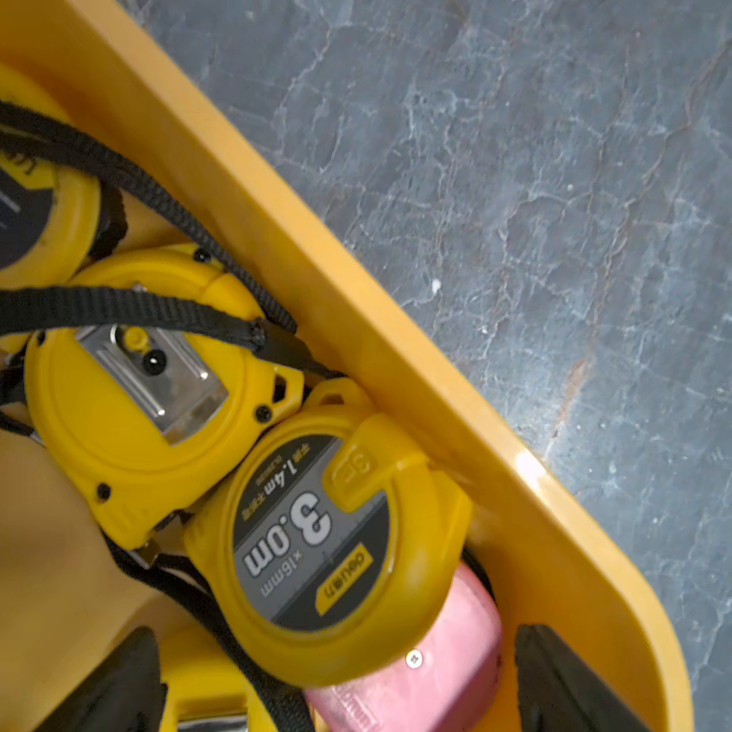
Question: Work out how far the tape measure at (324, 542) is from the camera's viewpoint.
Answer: Maybe 0.099 m.

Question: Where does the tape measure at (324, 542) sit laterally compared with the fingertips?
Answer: 0.002 m to the left, roughly.

